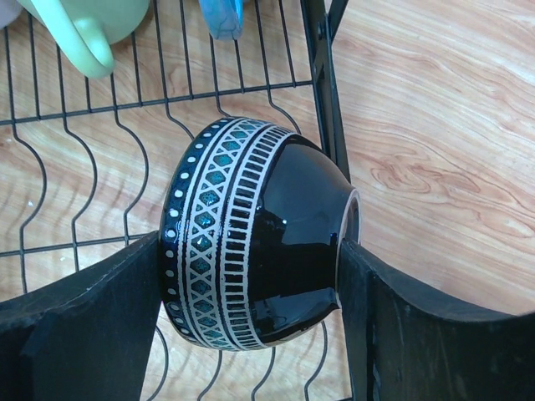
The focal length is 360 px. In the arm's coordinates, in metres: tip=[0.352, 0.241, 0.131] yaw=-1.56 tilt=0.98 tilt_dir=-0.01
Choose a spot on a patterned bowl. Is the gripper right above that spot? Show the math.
Patterned bowl: pixel (262, 205)
Going straight down, the gripper lands at: (251, 241)
Gap right in the picture ≈ 0.004 m
Gap up in the picture ≈ 0.013 m
Picture right, in the arm's axes = (cos(yaw), sin(yaw)) = (cos(-1.56), sin(-1.56)) = (0.011, -1.000)
Picture up, in the arm's axes = (-sin(yaw), cos(yaw)) = (1.000, 0.011)
Move = gap right × picture right + gap up × picture up = 0.004 × (0.011, -1.000) + 0.013 × (1.000, 0.011) = (0.013, -0.004) m
Target = tip + move = (0.352, 0.241) + (0.013, -0.004) = (0.365, 0.237) m
Length of the move = √(0.013² + (-0.004)²) = 0.014 m
Lined up (within 0.02 m)? 0.014 < 0.02, so yes
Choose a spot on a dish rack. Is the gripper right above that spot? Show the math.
Dish rack: pixel (7, 98)
Going straight down, the gripper lands at: (251, 241)
Gap right in the picture ≈ -0.187 m
Gap up in the picture ≈ 0.107 m
Picture right, in the arm's axes = (cos(yaw), sin(yaw)) = (cos(-1.56), sin(-1.56)) = (0.011, -1.000)
Picture up, in the arm's axes = (-sin(yaw), cos(yaw)) = (1.000, 0.011)
Move = gap right × picture right + gap up × picture up = -0.187 × (0.011, -1.000) + 0.107 × (1.000, 0.011) = (0.105, 0.188) m
Target = tip + move = (0.352, 0.241) + (0.105, 0.188) = (0.457, 0.429) m
Length of the move = √(0.105² + 0.188²) = 0.215 m
Lined up (within 0.02 m)? 0.215 ≥ 0.02, so no
